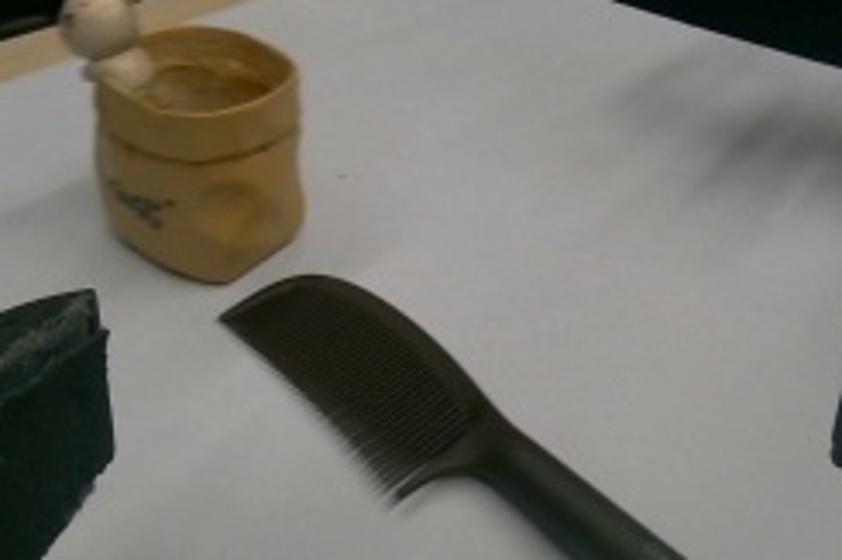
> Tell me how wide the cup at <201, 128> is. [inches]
3.0
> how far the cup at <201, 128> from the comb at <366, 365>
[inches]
3.9
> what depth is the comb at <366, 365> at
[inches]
10.3
